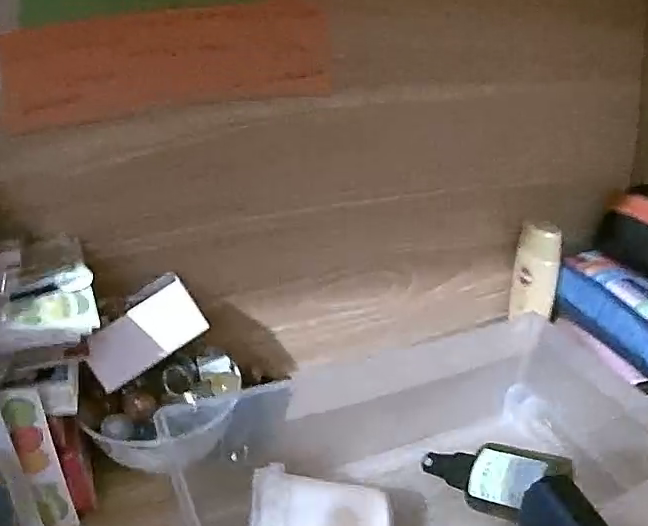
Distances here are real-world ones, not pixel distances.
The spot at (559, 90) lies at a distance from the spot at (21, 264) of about 43 cm.
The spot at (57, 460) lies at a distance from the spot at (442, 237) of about 33 cm.
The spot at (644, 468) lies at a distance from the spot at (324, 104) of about 31 cm.
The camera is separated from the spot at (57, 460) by 29 cm.
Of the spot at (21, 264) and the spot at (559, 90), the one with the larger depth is the spot at (559, 90).
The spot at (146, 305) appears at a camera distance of 33 cm.
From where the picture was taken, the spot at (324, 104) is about 40 cm away.
